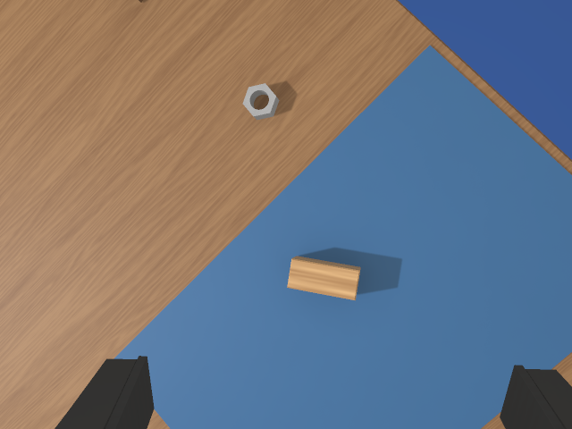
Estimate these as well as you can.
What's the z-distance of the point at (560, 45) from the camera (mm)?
Approximately 1203 mm.
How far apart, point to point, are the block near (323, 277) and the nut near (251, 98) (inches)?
Just about 6.4 in.
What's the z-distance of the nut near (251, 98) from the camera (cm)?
Estimated at 38.5 cm.
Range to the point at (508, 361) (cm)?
I'd estimate 35.2 cm.
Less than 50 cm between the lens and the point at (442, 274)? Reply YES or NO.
YES.
